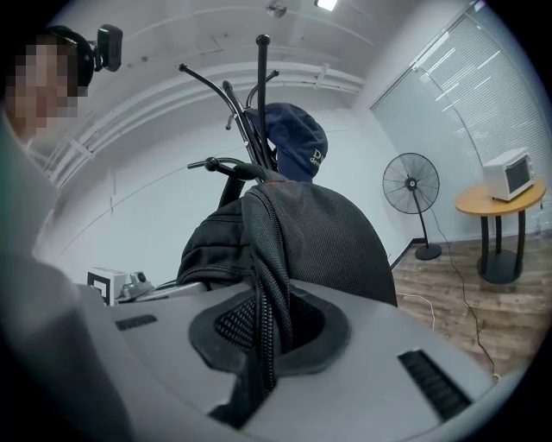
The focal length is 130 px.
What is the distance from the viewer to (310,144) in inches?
9.06

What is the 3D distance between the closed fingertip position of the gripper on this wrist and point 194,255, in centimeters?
12.5

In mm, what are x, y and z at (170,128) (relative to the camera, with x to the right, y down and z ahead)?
(-1326, -1130, 1168)

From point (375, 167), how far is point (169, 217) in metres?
2.602

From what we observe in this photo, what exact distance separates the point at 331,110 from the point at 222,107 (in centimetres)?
163.1

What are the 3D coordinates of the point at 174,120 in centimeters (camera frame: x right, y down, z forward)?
(-131.6, -127.0, 119.3)

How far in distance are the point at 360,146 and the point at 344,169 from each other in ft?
1.990

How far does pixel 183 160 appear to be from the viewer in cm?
114.3

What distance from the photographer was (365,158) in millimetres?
1532

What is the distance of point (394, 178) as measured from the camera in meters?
1.404

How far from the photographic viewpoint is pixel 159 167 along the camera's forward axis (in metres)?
1.084

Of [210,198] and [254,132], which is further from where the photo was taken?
[210,198]

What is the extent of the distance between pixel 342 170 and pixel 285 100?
1.315m

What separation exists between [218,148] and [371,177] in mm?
1935

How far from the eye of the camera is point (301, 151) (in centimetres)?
23.3

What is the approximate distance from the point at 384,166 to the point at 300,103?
1.566 m

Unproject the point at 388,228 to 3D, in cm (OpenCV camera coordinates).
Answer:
(154.1, 14.0, 145.7)

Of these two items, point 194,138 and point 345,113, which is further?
point 345,113

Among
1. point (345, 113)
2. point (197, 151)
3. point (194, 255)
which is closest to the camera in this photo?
point (194, 255)

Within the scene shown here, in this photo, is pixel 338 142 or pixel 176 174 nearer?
pixel 176 174

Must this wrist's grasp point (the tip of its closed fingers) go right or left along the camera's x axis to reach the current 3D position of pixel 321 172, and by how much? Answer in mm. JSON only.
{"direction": "right", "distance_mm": 516}

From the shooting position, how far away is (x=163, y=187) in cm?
106.3

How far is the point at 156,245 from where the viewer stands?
97.3 cm

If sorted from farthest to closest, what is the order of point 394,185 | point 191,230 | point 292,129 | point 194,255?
point 394,185 → point 191,230 → point 292,129 → point 194,255

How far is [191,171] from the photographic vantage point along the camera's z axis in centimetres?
114.2

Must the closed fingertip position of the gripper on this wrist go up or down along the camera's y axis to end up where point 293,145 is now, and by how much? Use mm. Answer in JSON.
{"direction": "up", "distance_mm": 193}

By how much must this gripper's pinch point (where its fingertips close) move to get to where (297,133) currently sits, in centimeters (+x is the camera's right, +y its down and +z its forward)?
(4.9, -21.7, 11.8)
